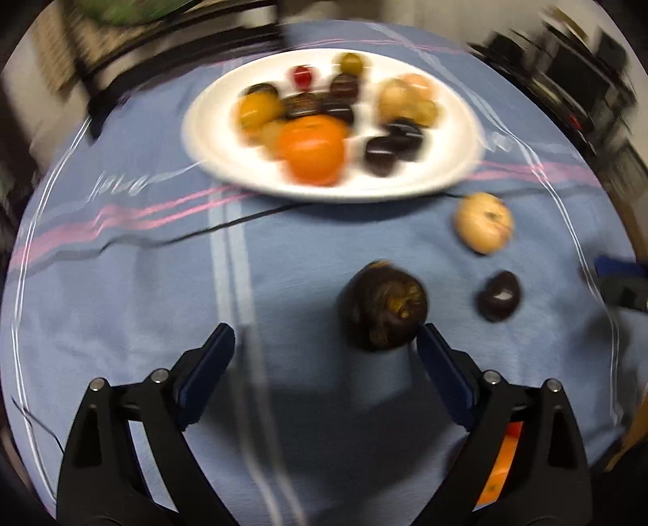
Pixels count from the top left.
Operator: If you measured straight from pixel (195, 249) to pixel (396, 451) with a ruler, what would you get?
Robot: 6.8 inches
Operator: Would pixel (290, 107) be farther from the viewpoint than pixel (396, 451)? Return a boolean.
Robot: true
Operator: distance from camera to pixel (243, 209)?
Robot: 6.3 inches
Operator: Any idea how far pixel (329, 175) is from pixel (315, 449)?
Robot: 6.1 inches
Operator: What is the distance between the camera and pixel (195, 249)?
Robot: 5.8 inches
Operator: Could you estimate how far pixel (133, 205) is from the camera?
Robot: 6.4 inches
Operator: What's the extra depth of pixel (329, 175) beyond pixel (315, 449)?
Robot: 1.9 inches
